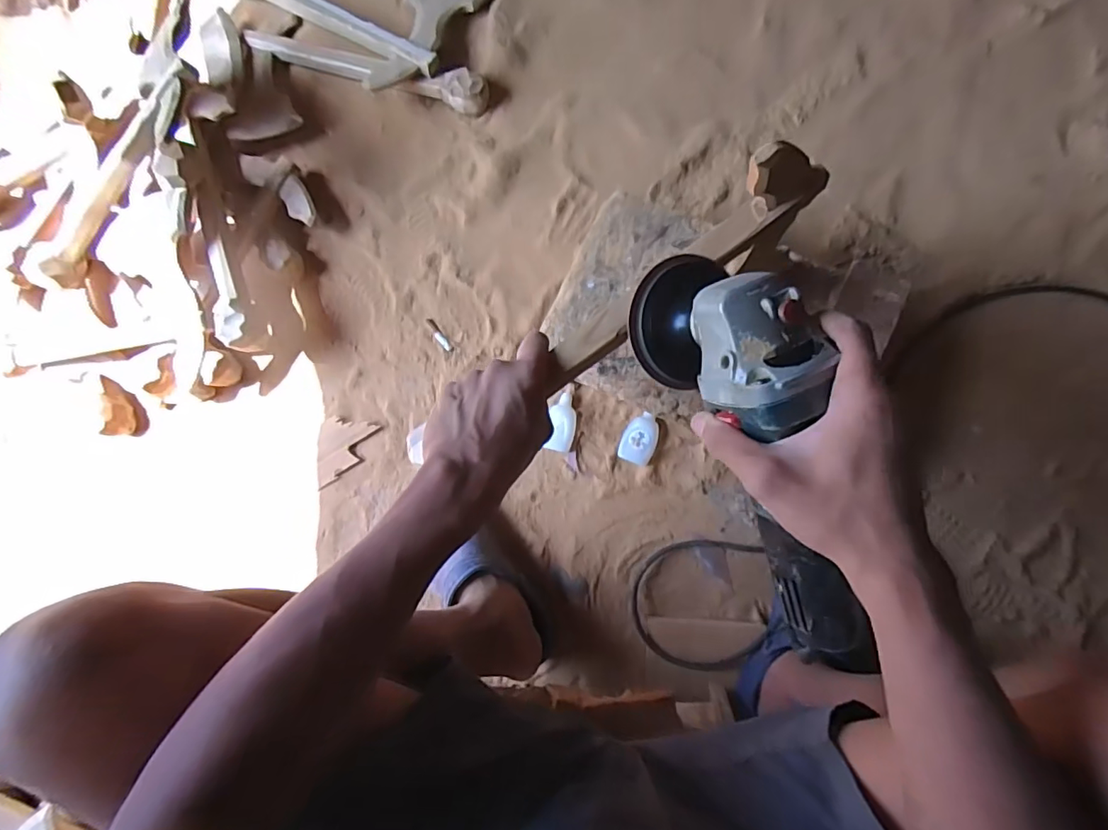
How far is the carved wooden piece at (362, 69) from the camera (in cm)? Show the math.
Edges: (245, 31), (489, 99)
Actual span ≈ 37.3 cm
Apparent span = √((489 - 245)² + (99 - 31)²) = 253 px
Focal length ≈ 530 px
Distance from the camera = focal length × actual span / apparent span = 530 × 37.3 / 253 = 78.1 cm
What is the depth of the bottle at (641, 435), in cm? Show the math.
Edges: (649, 412), (630, 463)
Actual span ≈ 7.2 cm
Apparent span = √((649 - 630)² + (463 - 412)²) = 54 px
Distance from the camera = focal length × actual span / apparent span = 530 × 7.2 / 54 = 70.7 cm
